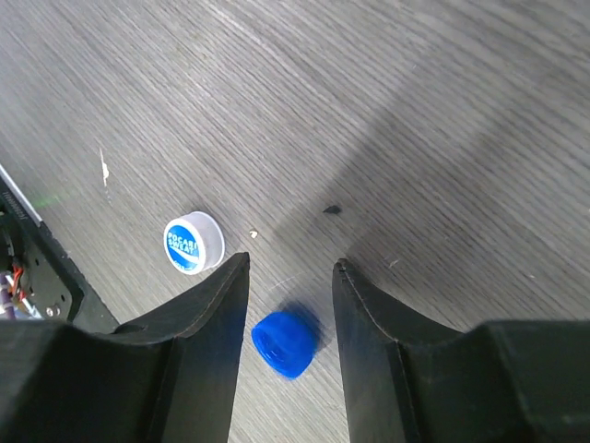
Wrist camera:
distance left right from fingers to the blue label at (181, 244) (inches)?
That's 2.2 inches left.

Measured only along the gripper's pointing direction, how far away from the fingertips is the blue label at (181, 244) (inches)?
0.9 inches.

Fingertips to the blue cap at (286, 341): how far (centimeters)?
It measures 3.5 centimeters.

